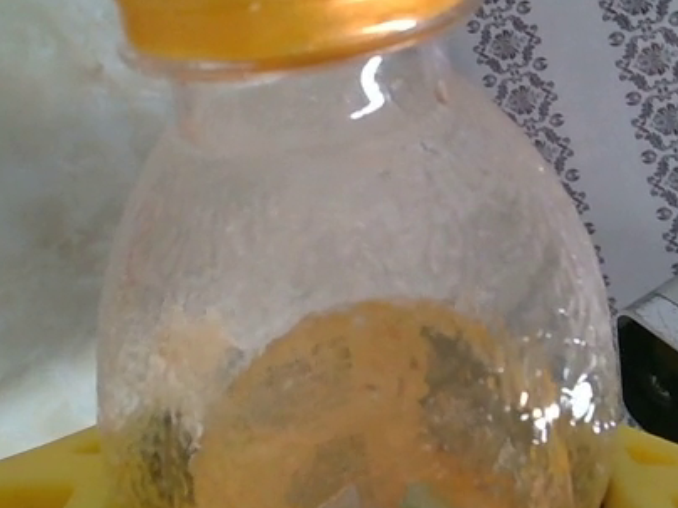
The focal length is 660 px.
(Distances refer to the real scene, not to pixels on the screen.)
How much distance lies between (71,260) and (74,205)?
0.084 ft

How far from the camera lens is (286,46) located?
0.228 ft

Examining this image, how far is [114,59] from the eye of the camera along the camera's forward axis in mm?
334

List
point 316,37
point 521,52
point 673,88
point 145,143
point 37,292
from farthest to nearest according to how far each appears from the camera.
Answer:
point 521,52 > point 673,88 > point 145,143 > point 37,292 > point 316,37

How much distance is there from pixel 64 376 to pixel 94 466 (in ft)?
0.743

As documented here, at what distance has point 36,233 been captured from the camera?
284mm

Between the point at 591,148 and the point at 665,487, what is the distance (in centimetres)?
63.6

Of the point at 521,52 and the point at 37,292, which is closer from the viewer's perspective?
the point at 37,292

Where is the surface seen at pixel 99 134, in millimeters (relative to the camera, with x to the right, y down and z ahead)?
(-114, -57, 319)

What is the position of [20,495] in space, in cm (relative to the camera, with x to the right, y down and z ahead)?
(-3.5, 2.6, 7.5)

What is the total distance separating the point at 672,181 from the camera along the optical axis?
2.051 ft

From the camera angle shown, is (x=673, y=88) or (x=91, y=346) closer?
(x=91, y=346)

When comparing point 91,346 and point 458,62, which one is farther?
point 458,62

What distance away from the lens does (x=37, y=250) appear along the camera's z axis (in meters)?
0.284

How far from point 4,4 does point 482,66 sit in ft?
1.642

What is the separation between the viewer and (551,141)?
2.201ft

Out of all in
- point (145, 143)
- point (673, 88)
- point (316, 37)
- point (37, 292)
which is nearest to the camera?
point (316, 37)

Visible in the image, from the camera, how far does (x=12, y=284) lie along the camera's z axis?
0.272 metres

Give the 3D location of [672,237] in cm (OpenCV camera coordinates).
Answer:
(33.3, -1.6, 64.2)

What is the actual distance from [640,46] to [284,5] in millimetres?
632

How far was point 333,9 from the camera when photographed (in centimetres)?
6.9

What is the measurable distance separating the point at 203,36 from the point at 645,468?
0.070 m

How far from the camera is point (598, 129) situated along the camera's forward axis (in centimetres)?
64.4
